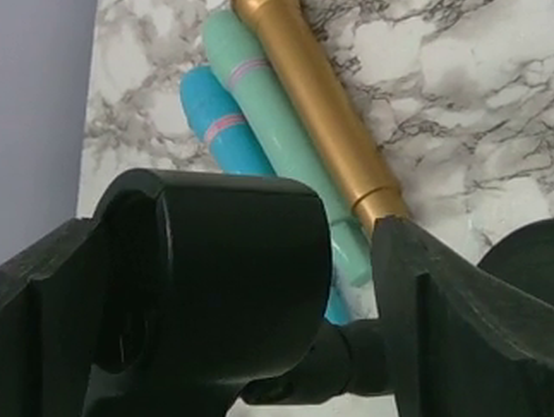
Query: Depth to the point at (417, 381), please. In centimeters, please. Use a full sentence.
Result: Seen from the camera, the point at (417, 381) lies at a depth of 11.6 centimeters.
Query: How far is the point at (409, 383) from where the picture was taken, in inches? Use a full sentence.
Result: From where the picture was taken, the point at (409, 383) is about 4.8 inches away.
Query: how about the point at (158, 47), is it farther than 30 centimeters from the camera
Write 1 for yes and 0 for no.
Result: 1
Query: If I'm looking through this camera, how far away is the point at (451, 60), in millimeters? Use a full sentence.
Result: The distance between the lens and the point at (451, 60) is 371 millimeters.
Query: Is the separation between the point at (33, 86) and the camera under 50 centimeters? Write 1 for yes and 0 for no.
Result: 0
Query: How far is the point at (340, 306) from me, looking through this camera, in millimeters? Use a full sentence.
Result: Along the camera's viewing axis, the point at (340, 306) is 415 millimeters out.
